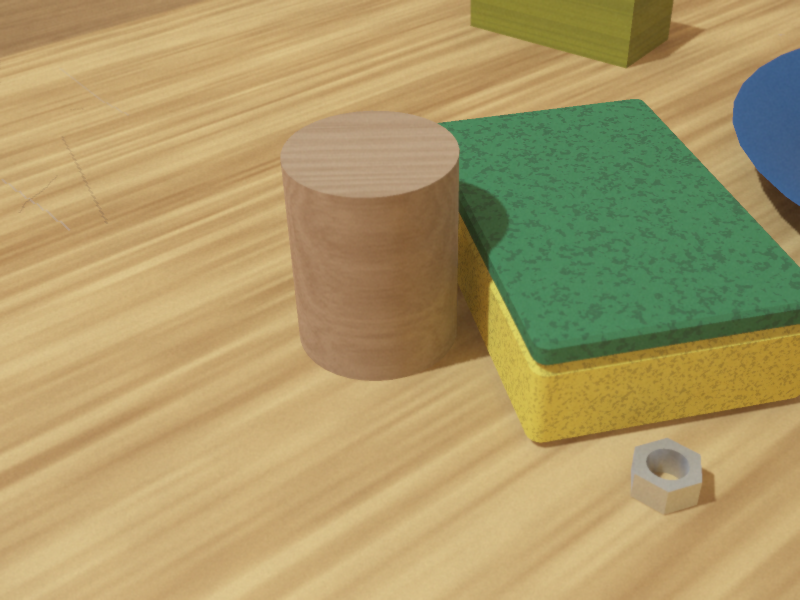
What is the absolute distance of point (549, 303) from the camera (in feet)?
0.665

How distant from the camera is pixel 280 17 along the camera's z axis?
1.334 feet

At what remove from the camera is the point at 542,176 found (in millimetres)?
243

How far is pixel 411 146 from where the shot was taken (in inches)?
8.45

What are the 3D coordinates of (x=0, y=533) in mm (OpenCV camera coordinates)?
(-78, 46, 195)

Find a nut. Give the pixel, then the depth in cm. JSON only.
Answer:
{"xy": [669, 463], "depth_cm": 20.1}

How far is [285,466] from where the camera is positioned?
20.7 cm

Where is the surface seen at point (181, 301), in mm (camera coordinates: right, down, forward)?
(-56, 0, 254)

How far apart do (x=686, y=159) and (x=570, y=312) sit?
72 mm

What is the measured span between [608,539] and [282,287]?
0.358 feet

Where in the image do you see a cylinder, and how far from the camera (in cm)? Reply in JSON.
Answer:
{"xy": [373, 241], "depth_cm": 20.4}

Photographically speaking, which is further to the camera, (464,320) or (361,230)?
(464,320)

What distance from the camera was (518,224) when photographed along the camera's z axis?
0.743 feet

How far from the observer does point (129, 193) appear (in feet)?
0.976

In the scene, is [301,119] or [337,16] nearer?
[301,119]

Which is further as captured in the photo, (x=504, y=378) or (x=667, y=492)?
(x=504, y=378)

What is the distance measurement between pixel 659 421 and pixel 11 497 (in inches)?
5.33

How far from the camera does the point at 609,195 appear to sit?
23.6 cm

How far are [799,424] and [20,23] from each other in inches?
84.48
